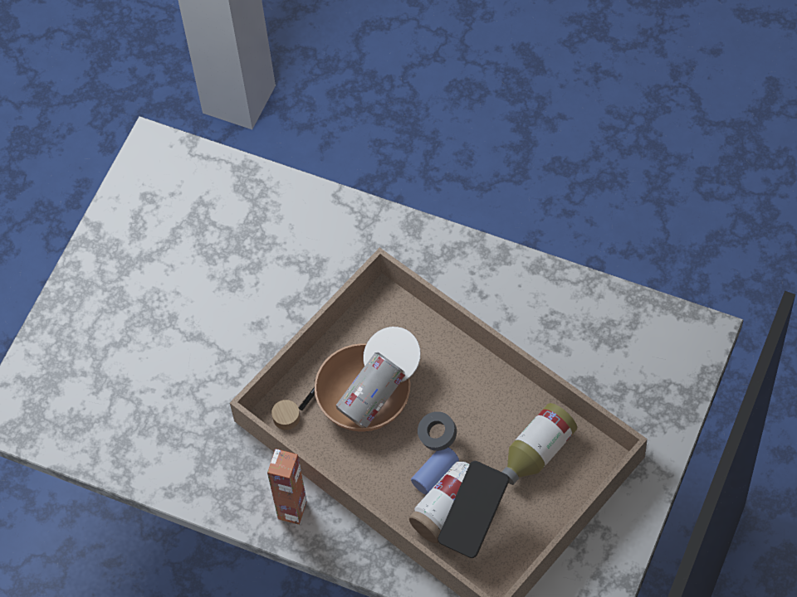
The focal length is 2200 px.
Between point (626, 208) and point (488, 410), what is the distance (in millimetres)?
1232

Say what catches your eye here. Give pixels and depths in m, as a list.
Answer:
- phone [473,509]: 3.680 m

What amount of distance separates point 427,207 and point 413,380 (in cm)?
115.4

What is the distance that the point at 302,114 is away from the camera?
16.839 ft

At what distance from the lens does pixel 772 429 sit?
4.693 meters

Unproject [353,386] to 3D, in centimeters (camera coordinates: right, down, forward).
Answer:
(-7.8, 15.2, 378.8)

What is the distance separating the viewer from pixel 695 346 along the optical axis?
3.909m

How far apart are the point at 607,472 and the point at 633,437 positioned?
0.084 m

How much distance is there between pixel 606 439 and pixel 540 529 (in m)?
0.205

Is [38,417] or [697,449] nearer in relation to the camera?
[38,417]

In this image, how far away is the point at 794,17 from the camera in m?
5.205

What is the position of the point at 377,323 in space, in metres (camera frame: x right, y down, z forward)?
(-0.038, 0.045, 3.954)

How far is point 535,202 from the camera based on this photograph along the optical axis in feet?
16.371

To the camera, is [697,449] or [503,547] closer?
[503,547]

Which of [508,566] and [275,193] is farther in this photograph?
[275,193]

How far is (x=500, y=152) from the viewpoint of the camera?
505.9 cm

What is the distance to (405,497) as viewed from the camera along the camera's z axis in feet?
12.431

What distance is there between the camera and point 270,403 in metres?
3.887
